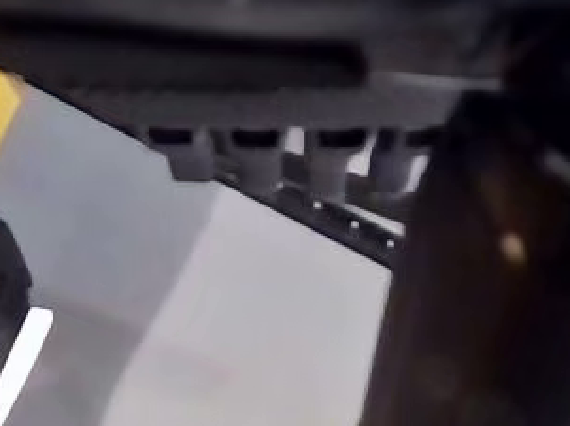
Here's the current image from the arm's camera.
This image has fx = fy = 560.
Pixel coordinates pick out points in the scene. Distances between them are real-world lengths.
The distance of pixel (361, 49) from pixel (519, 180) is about 18 millimeters.
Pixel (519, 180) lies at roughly 47 millimeters from the camera.
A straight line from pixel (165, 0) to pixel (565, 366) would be 45 millimeters long.
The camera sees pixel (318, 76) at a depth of 58 millimeters.
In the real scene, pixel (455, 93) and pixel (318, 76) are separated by 13 millimeters, point to point.
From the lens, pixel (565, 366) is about 45 millimeters away.
